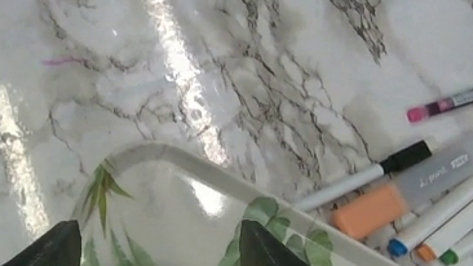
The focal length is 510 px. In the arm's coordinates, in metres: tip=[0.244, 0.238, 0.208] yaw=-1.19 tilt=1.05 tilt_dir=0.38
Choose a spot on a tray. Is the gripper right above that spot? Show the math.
Tray: at (157, 209)
Spot straight below the gripper: (172, 246)
Offset right in the image ≈ -0.010 m
Offset up in the image ≈ 0.024 m
Image right, in the arm's axes = (cos(yaw), sin(yaw)) = (cos(-1.19), sin(-1.19)) = (0.372, -0.928)
Image up, in the arm's axes = (-sin(yaw), cos(yaw)) = (0.928, 0.372)
Move = offset right · image right + offset up · image up = -0.010 · (0.372, -0.928) + 0.024 · (0.928, 0.372) = (0.019, 0.018) m
Goal = tip + move = (0.244, 0.238) + (0.019, 0.018) = (0.263, 0.256) m
Distance to move = √(0.019² + 0.018²) = 0.026 m
Lined up (within 0.02 m)? 0.026 ≥ 0.02, so no
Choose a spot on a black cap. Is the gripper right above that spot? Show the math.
Black cap: at (410, 156)
Spot straight below the gripper: (172, 246)
Offset right in the image ≈ 0.157 m
Offset up in the image ≈ 0.056 m
Image right, in the arm's axes = (cos(yaw), sin(yaw)) = (cos(-1.19), sin(-1.19)) = (0.372, -0.928)
Image up, in the arm's axes = (-sin(yaw), cos(yaw)) = (0.928, 0.372)
Move = offset right · image right + offset up · image up = 0.157 · (0.372, -0.928) + 0.056 · (0.928, 0.372) = (0.110, -0.125) m
Goal = tip + move = (0.244, 0.238) + (0.110, -0.125) = (0.354, 0.113) m
Distance to move = √(0.110² + (-0.125)²) = 0.167 m
Lined up (within 0.02 m)? 0.167 ≥ 0.02, so no
